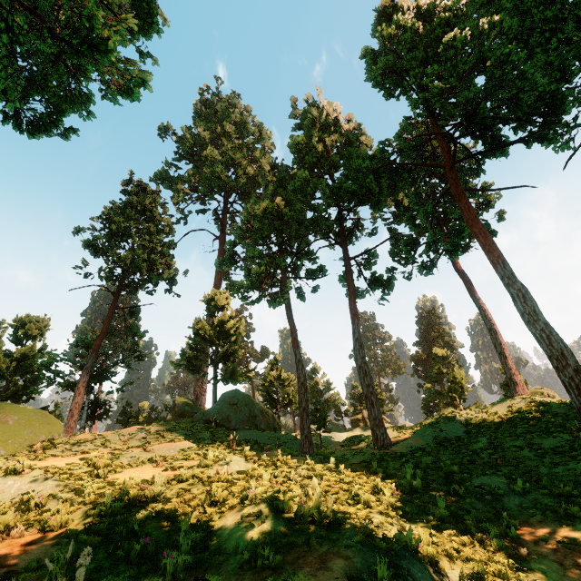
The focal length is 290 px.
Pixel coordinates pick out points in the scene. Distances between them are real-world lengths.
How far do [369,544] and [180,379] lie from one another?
7402 cm

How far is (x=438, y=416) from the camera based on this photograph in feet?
64.0

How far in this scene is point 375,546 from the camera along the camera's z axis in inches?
198

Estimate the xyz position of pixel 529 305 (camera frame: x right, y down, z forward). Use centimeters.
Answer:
(942, 59, 1144)

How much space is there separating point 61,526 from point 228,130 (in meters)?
46.9

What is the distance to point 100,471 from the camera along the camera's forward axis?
947 cm

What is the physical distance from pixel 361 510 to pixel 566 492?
6.30 m

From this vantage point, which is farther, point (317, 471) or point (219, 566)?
point (317, 471)

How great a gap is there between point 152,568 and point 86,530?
81.8 inches

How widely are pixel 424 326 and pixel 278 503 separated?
57.0m

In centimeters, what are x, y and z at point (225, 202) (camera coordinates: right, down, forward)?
(-1051, -1418, 4703)

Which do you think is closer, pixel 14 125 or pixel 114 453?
pixel 114 453

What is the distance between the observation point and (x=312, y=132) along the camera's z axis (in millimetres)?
23438

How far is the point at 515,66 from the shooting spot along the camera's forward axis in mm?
12289

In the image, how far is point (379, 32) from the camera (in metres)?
15.5

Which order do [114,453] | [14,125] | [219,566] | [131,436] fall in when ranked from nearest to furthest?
[219,566] → [114,453] → [131,436] → [14,125]

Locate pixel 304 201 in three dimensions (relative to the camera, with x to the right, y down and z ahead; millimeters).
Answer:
(1022, -6498, 21109)

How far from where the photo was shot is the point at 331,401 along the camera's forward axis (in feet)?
146

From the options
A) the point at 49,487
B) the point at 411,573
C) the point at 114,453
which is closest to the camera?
the point at 411,573

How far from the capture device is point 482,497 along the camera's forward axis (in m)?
8.83

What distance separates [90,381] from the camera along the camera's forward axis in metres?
28.3

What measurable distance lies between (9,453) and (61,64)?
22.8 m

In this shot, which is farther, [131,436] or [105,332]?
[105,332]
